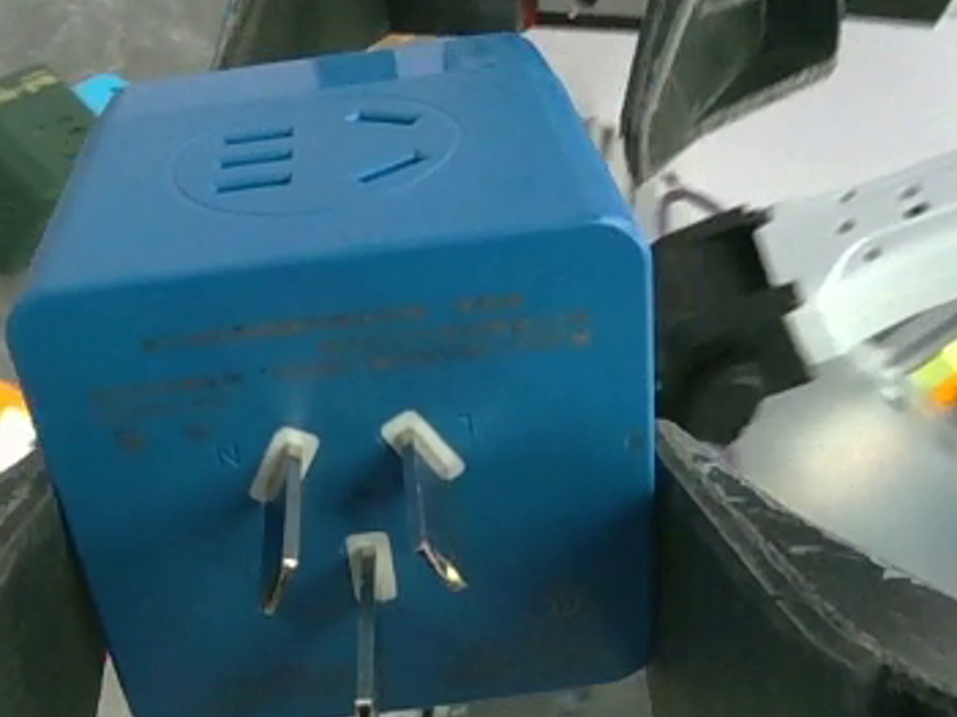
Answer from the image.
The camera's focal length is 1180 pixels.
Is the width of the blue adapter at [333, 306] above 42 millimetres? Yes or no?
Yes

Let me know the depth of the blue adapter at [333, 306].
107 millimetres

